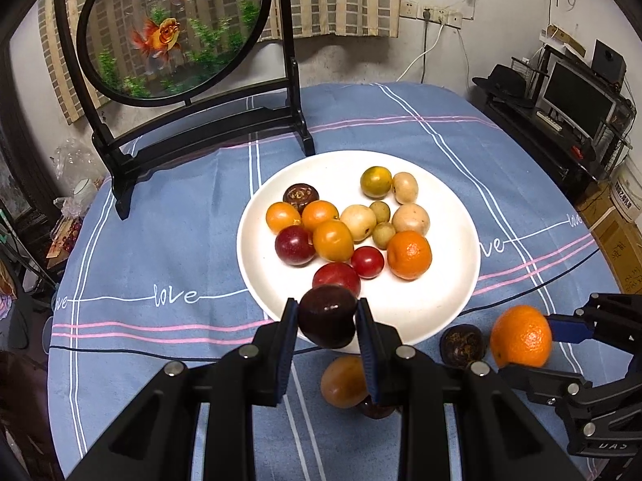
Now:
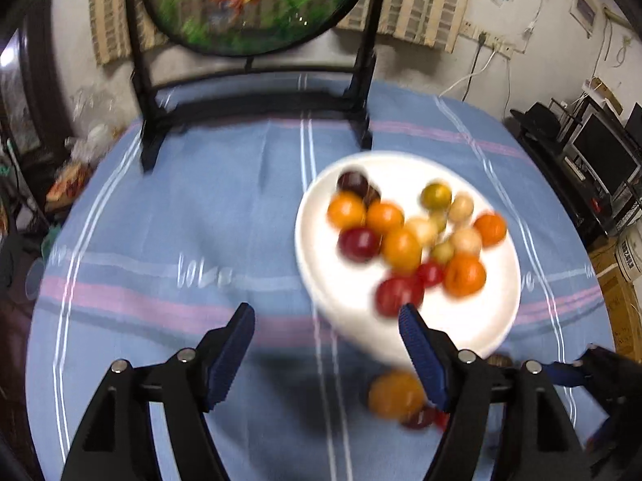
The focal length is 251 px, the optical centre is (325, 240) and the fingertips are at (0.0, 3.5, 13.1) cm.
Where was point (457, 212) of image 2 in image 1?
[403, 191]
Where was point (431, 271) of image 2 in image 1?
[365, 257]
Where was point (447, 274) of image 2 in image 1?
[389, 255]
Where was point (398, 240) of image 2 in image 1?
[326, 233]
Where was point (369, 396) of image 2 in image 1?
[322, 387]
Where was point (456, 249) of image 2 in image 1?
[397, 229]
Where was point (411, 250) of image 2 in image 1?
[340, 240]
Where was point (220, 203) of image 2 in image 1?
[183, 232]
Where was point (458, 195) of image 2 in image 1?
[397, 176]
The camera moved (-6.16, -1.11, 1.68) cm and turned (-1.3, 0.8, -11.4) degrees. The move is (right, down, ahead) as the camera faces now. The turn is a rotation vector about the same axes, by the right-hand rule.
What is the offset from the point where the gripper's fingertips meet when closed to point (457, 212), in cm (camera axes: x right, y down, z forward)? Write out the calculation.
Same point in image 1: (403, 191)
Lens distortion: too large to triangulate
Depth by eye: about 26.2 cm
Right of the camera: about 15.5 cm
Down from the camera: about -3.3 cm
From the fingertips = (right, down, depth) - fingertips = (15.5, -3.3, 26.2) - (0.0, 3.5, 13.1) = (15.5, -6.8, 13.1) cm
Between the fingers? no
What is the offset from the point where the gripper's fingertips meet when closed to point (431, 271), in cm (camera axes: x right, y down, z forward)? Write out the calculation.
Same point in image 1: (365, 257)
Lens distortion: too large to triangulate
Depth by eye: about 21.2 cm
Right of the camera: about 9.6 cm
Down from the camera: about 2.8 cm
From the fingertips = (right, down, depth) - fingertips = (9.6, 2.8, 21.2) - (0.0, 3.5, 13.1) = (9.6, -0.7, 8.1) cm
Between the fingers? no
